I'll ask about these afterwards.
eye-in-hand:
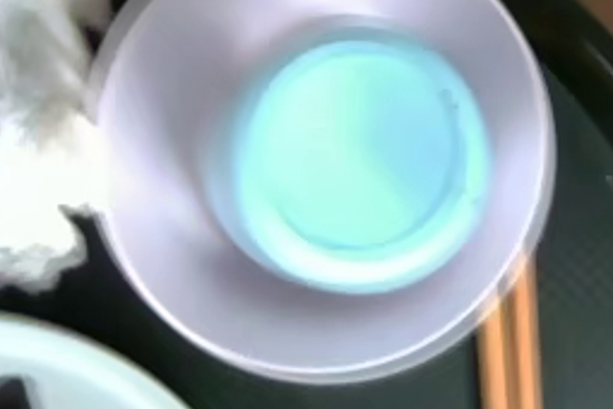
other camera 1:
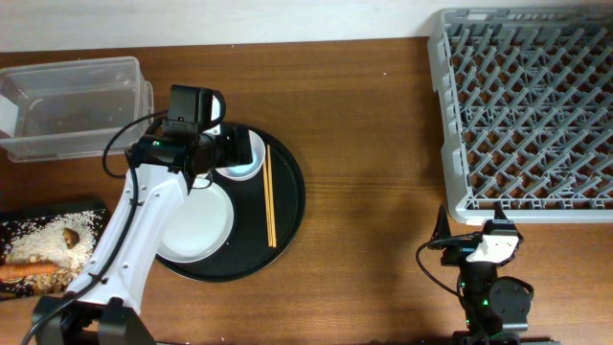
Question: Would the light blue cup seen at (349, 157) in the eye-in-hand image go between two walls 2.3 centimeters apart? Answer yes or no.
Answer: no

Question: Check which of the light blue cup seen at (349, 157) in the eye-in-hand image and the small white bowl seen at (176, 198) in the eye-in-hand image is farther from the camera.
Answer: the small white bowl

